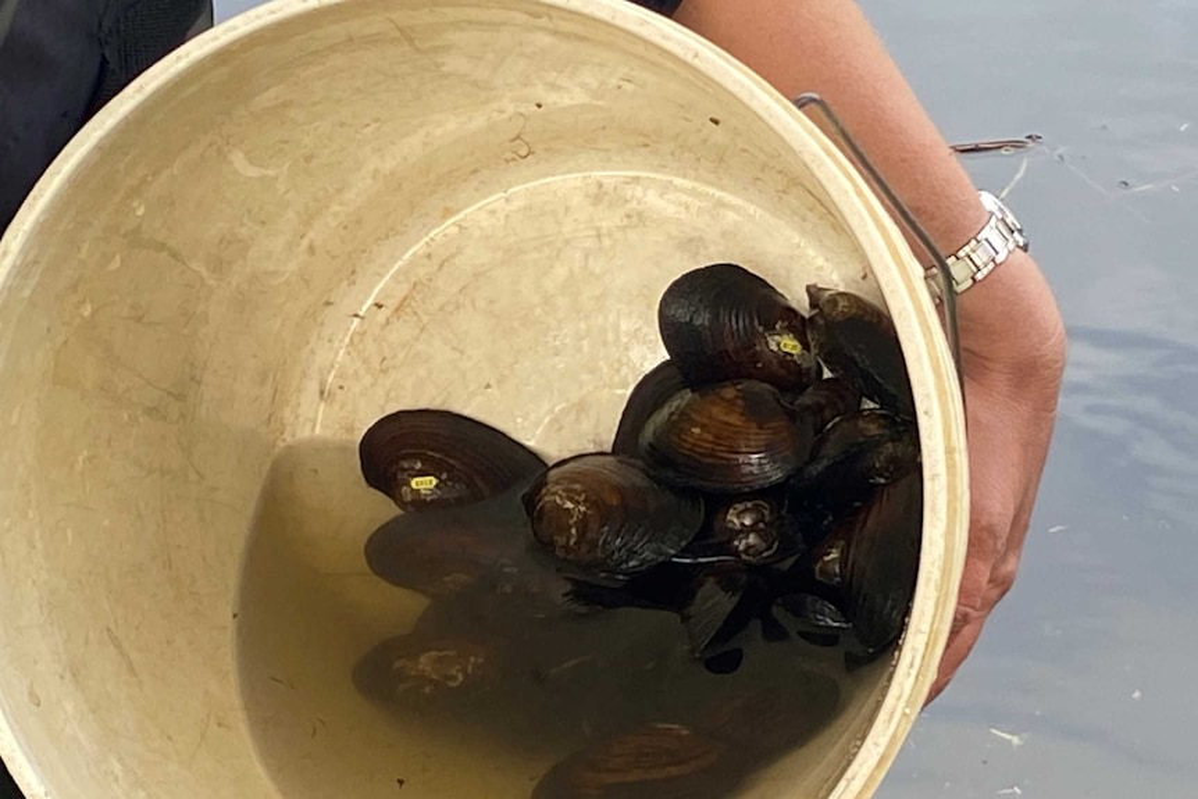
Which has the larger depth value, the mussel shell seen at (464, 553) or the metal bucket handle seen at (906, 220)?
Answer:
the mussel shell
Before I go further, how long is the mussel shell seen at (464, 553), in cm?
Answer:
roughly 9.0 cm
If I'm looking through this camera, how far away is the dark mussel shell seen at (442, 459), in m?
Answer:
roughly 0.856 m
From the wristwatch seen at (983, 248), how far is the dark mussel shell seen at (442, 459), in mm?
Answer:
roughly 246 mm
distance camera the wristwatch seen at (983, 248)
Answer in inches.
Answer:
roughly 32.2 in
